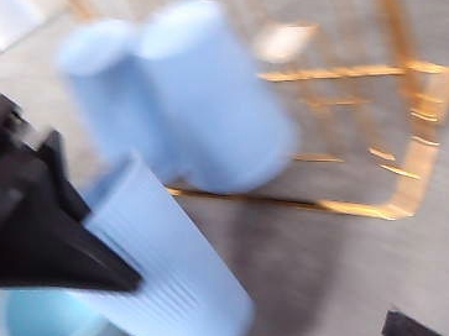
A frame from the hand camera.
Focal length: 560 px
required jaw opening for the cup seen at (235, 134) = 6.3 cm.
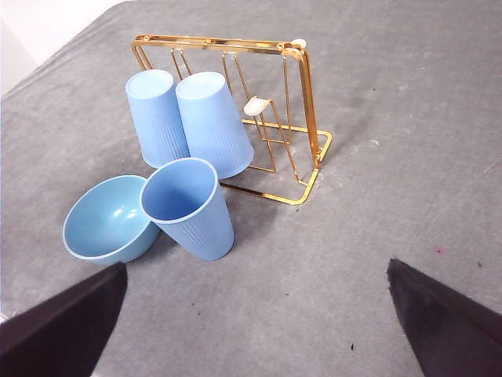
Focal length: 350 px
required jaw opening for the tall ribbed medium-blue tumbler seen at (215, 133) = 6.6 cm.
